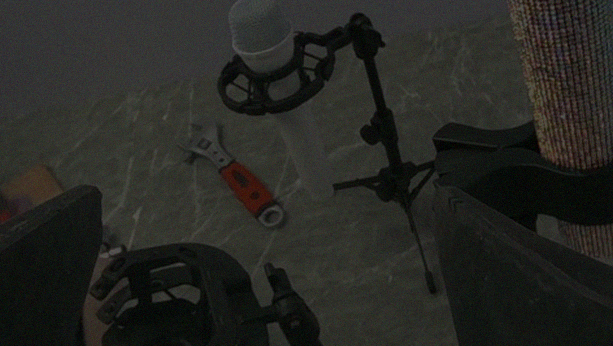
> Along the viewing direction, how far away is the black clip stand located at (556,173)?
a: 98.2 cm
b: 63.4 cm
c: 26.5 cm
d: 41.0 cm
c
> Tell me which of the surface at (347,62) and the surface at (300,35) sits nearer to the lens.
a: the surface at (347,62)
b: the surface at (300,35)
b
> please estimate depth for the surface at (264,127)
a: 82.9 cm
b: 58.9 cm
a
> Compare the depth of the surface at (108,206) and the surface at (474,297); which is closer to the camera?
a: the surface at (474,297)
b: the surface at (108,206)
a
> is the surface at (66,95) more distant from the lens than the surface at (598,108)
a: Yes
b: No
a
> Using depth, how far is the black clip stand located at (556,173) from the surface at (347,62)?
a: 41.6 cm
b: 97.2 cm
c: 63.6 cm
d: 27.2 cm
c
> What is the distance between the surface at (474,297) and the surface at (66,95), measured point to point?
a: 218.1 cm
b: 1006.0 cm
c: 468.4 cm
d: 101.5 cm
d
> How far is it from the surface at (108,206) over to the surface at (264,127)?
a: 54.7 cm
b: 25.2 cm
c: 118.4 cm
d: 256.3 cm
b
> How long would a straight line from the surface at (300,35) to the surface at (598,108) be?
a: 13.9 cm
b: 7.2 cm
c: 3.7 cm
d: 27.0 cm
d
